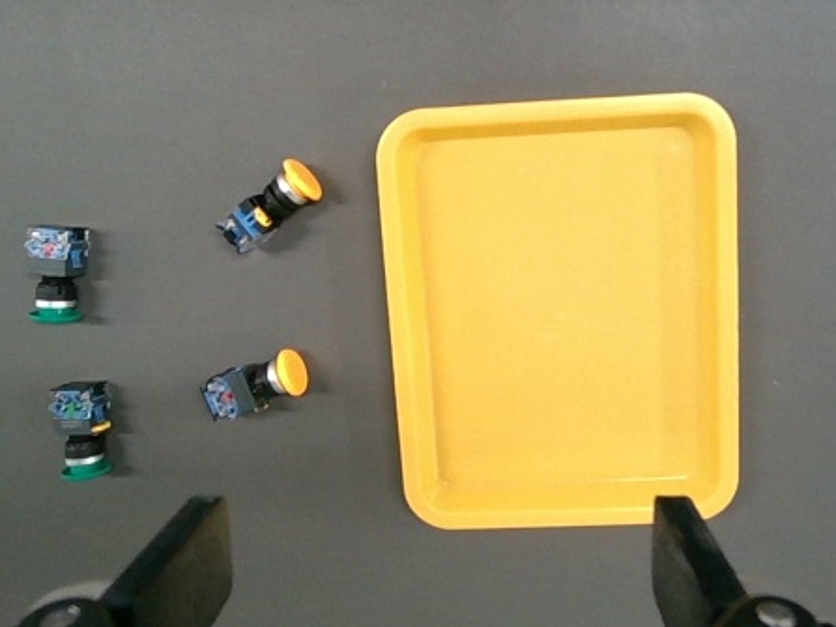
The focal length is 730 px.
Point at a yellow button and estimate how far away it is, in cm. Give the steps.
Location: (302, 178)
Edge pixels: (284, 162), (320, 198)
Size in pixels = √((320 - 284)² + (198 - 162)²) = 51 px
Physical size ≈ 3.8 cm
Depth = focal length · physical size / size in pixels = 730 · 3.8 / 51 = 54.4 cm
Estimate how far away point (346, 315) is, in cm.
59.4
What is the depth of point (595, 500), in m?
0.584
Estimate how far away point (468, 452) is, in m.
0.602
